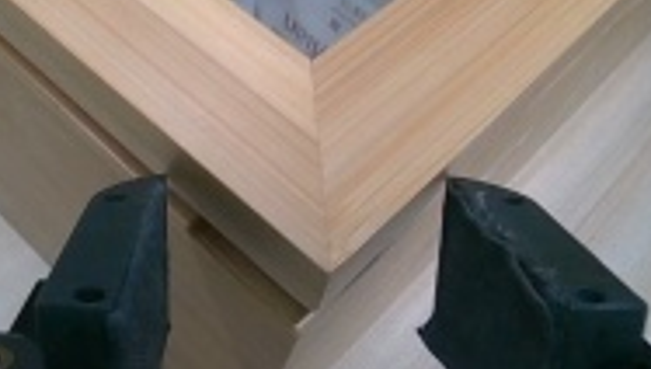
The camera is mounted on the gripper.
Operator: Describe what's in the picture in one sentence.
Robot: Two dark gripper fingers sit on either side of the corner of a light wooden frame, with a grey panel with dark printing partly visible inside it.
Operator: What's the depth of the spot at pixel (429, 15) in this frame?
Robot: 4.1 in.
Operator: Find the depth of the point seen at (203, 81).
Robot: 3.6 in.
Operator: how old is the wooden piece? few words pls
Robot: Can't tell from a photo.
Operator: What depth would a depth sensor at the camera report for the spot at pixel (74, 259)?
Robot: 3.0 in.
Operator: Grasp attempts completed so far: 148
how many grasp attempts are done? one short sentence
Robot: 148 grasp attempts are done so far.
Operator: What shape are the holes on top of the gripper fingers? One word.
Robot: Round
